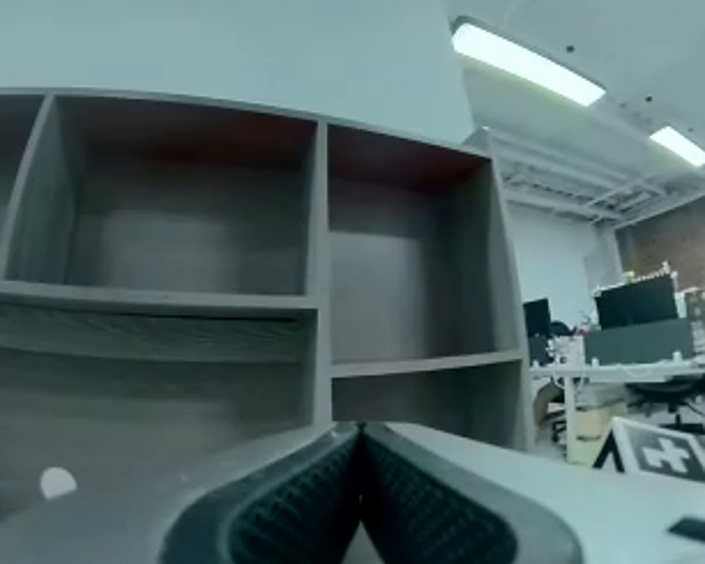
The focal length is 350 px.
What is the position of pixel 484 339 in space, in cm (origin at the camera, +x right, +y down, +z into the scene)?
(18.9, 8.4, 48.0)

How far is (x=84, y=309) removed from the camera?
1.058ft

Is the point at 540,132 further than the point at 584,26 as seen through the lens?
Yes

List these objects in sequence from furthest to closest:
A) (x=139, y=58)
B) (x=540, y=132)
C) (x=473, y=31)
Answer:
(x=540, y=132) → (x=473, y=31) → (x=139, y=58)

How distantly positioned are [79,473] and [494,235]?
24.44 inches

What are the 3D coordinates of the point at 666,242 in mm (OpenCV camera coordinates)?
(4352, -445, 3830)

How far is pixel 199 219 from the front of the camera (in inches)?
17.06

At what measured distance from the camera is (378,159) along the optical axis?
1.505 ft

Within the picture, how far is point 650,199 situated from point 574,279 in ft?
5.37

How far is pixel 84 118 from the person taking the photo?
1.035 feet

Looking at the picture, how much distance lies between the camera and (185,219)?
0.43 meters

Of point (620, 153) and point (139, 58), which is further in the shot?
point (620, 153)

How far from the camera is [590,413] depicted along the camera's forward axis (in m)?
2.12

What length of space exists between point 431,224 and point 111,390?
0.51 m

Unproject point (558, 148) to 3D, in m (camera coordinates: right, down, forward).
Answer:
(2.108, -1.325, 3.067)

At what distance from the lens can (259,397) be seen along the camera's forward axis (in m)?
0.42

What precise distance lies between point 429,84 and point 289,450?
73.4cm

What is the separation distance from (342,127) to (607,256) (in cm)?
567.6

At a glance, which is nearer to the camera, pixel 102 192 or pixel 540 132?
pixel 102 192

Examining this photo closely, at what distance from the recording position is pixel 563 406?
2.54 meters

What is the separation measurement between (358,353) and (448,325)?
0.15 meters

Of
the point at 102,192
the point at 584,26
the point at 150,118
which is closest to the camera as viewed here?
the point at 150,118

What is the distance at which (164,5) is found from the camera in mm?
488
